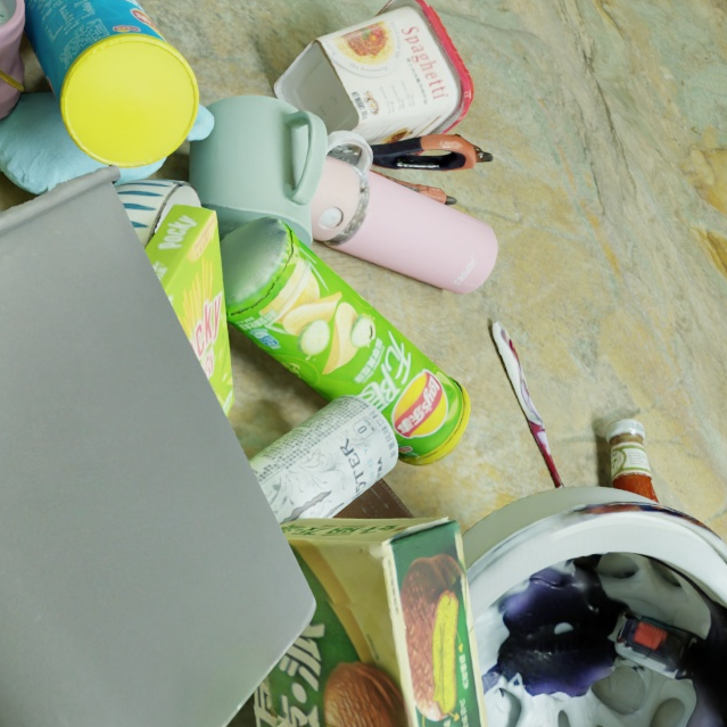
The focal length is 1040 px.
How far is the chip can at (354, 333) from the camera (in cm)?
68.9
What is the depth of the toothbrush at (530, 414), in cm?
90.0
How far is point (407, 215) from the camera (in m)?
0.782
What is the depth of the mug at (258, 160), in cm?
70.3
